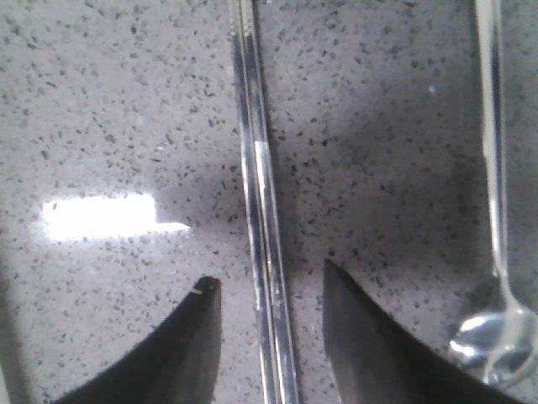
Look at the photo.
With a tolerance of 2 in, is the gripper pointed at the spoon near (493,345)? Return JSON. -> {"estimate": false}
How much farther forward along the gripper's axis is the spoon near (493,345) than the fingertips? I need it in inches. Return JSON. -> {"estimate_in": 1.3}
